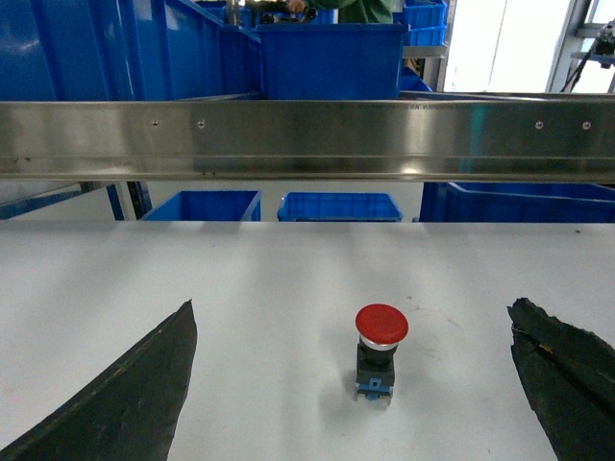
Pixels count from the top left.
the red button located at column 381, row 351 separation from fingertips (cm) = 19.5
